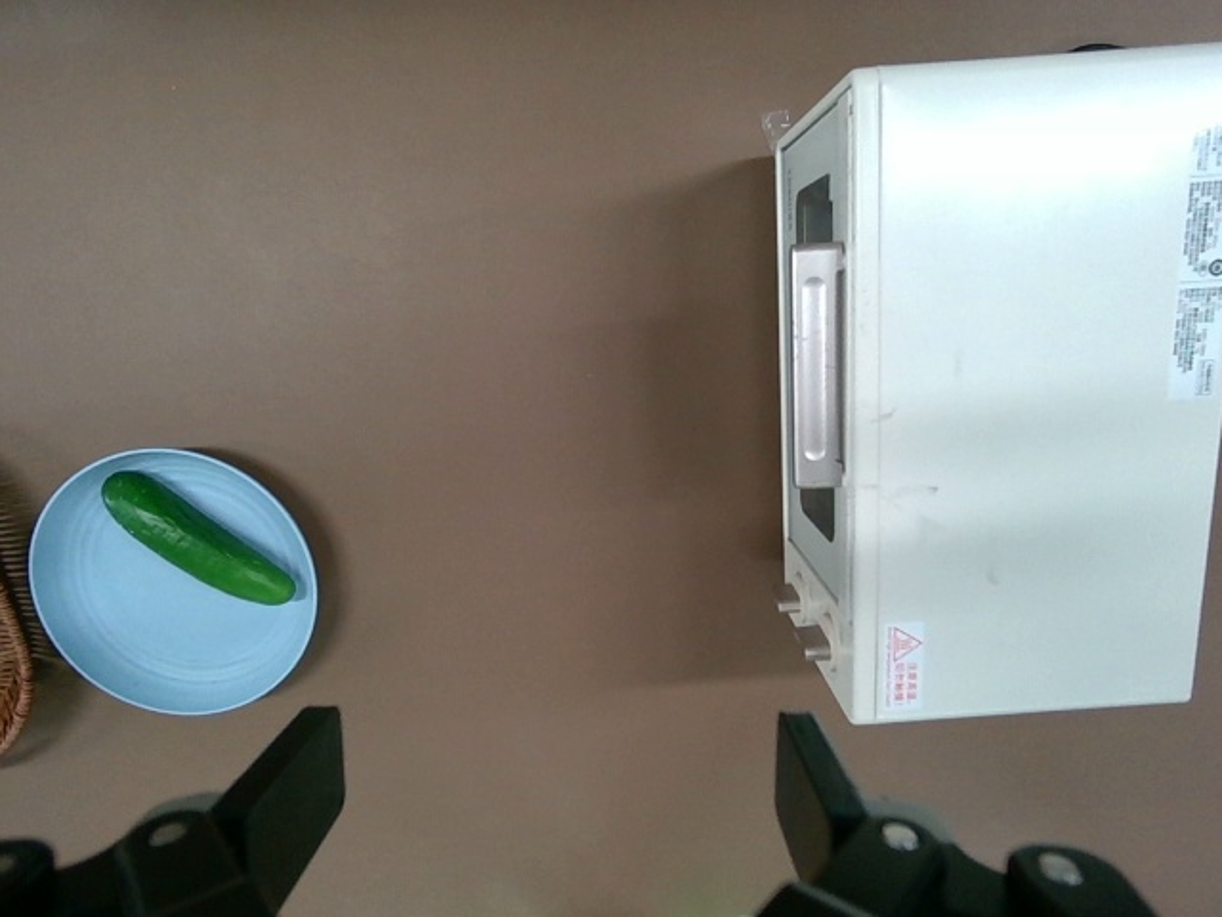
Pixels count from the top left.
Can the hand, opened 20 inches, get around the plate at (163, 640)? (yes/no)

Yes

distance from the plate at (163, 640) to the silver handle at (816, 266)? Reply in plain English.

The real-world distance between the plate at (163, 640) and the silver handle at (816, 266) is approximately 23.3 inches.

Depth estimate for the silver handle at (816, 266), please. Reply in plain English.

Seen from the camera, the silver handle at (816, 266) lies at a depth of 15.3 inches.

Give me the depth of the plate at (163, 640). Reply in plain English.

The z-distance from the camera to the plate at (163, 640) is 24.1 inches.

